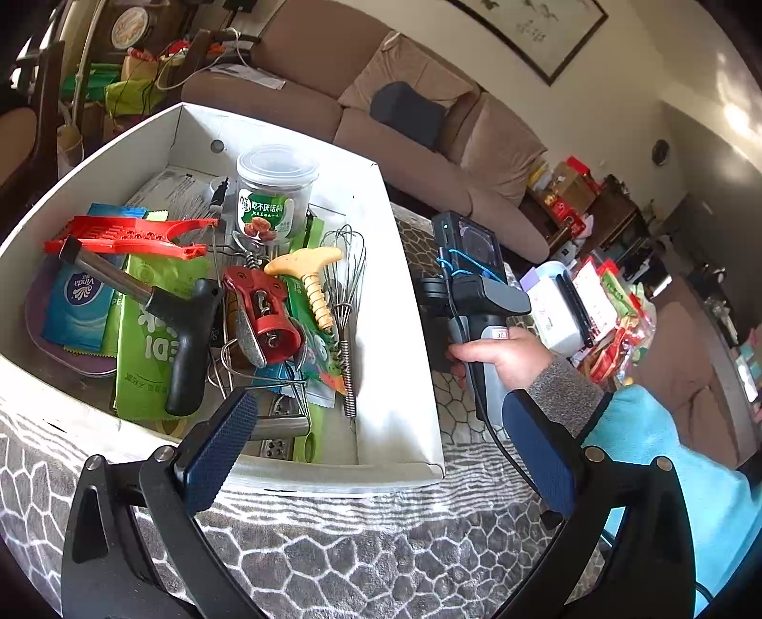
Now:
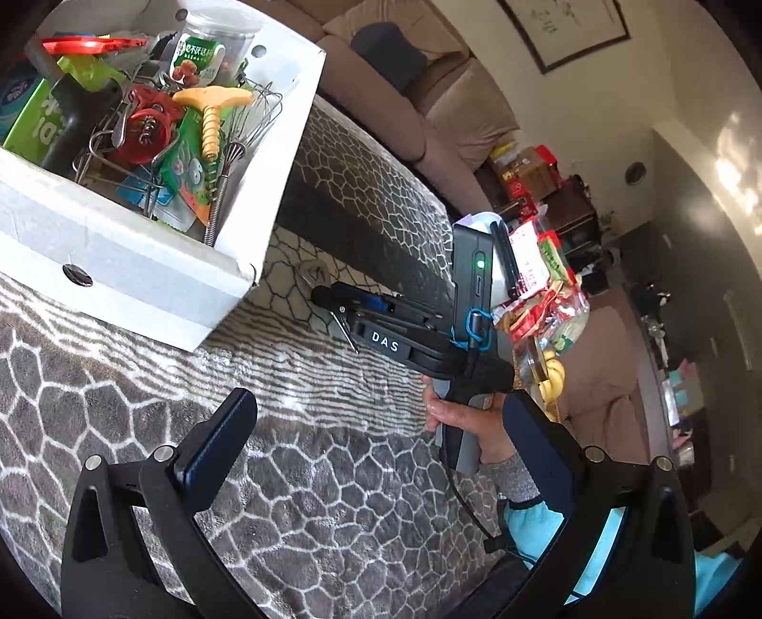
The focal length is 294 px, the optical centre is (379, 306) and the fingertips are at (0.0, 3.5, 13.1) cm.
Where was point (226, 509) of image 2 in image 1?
[403, 594]
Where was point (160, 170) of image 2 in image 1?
[297, 367]
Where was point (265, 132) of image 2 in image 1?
[361, 280]
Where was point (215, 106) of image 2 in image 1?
[313, 273]
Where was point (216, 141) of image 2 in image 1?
[328, 312]
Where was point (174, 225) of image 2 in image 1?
[321, 404]
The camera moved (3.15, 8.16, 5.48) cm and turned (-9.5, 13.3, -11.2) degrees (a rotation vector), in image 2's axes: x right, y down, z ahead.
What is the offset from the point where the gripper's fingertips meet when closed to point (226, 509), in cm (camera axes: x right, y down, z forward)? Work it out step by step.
In image 1: (403, 594)
Lens distortion: too large to triangulate
Depth by eye ≈ 13.3 cm
Right of the camera ≈ -9.6 cm
Down from the camera ≈ 12.7 cm
From the fingertips = (right, down, depth) - fingertips = (-9.6, 12.7, 13.3) - (0.0, 3.5, 13.1) = (-9.6, 9.2, 0.2) cm
Between the fingers? no
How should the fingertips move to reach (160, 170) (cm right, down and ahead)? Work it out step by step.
In image 1: (297, 367)
Lens distortion: too large to triangulate
Depth by eye ≈ 13.1 cm
Right of the camera ≈ -13.7 cm
Down from the camera ≈ -8.5 cm
From the fingertips = (right, down, depth) - fingertips = (-13.7, -8.5, 13.1) - (0.0, 3.5, 13.1) = (-13.7, -12.0, 0.0) cm
Between the fingers? no
